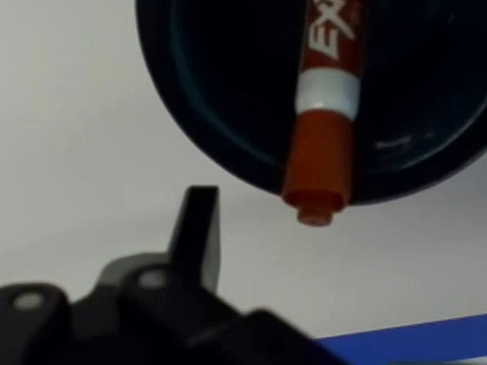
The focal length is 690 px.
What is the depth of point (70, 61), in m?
0.277
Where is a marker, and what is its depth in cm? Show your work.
Position in the image: (330, 57)
Opposite edges: (300, 55), (363, 61)
Span in the image = √((363 − 300)² + (61 − 55)²) = 63 px
Physical span ≈ 1.7 cm
Distance from the camera = focal length × physical span / span in the image = 690 × 1.7 / 63 = 18.6 cm
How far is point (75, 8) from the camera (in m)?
0.268
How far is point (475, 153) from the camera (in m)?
0.184
